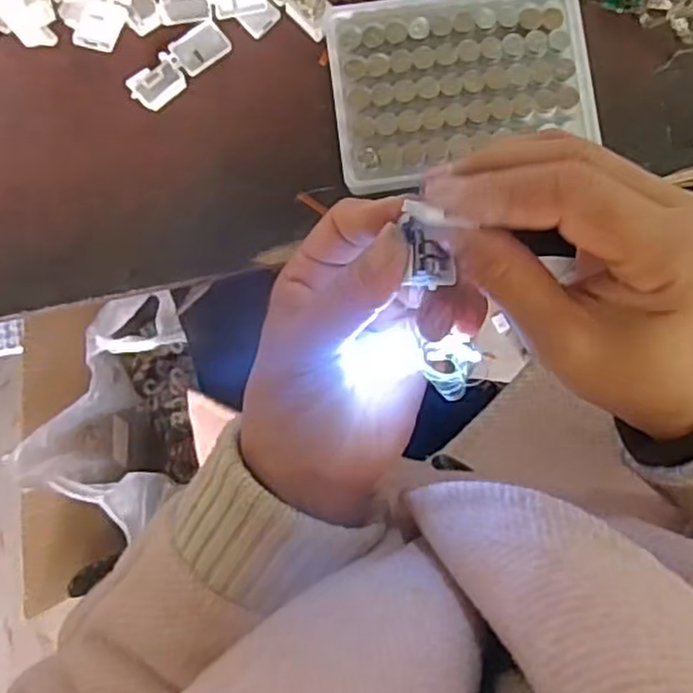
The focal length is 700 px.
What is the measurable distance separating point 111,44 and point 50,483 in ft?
1.833

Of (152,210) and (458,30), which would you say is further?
(152,210)

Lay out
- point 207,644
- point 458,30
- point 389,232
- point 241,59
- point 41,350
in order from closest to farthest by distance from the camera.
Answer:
point 389,232 < point 207,644 < point 458,30 < point 241,59 < point 41,350

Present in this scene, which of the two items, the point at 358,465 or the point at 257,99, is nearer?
the point at 358,465

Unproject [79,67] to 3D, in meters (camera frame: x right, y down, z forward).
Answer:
(-0.139, -0.149, 0.368)

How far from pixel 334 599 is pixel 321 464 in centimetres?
4.8

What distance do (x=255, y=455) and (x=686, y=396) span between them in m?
0.163

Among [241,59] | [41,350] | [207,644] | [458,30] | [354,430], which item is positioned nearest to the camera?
[354,430]

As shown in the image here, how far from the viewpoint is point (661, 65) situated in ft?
1.133

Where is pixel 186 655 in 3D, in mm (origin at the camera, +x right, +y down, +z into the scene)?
(-61, 119, 303)

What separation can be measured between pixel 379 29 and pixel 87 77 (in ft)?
0.515

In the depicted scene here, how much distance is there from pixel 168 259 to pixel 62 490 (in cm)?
51.6

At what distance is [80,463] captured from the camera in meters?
0.872

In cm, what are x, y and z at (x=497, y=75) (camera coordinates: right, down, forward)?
(7.7, -13.8, 33.3)

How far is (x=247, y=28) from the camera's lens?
1.186ft

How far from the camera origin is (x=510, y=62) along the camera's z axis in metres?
0.331

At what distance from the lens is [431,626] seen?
0.824 ft

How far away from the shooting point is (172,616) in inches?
12.12

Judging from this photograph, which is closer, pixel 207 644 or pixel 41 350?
pixel 207 644

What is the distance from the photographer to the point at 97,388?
2.612 feet

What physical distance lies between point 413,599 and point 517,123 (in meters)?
0.223

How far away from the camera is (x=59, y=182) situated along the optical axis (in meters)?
0.381

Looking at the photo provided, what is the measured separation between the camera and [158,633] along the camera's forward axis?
30.9 centimetres
